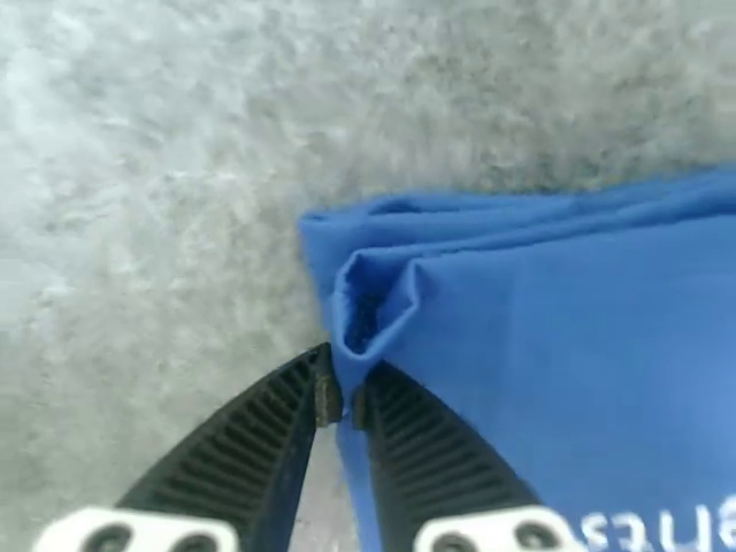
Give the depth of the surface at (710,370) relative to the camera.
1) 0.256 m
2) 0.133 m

2) 0.133 m

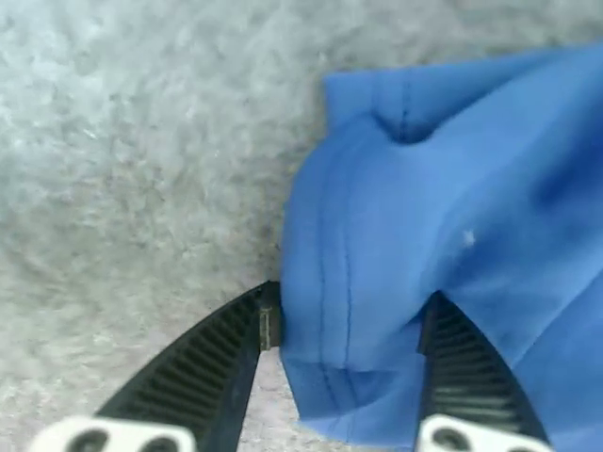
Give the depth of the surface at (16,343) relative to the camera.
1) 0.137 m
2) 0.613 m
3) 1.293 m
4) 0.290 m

1) 0.137 m

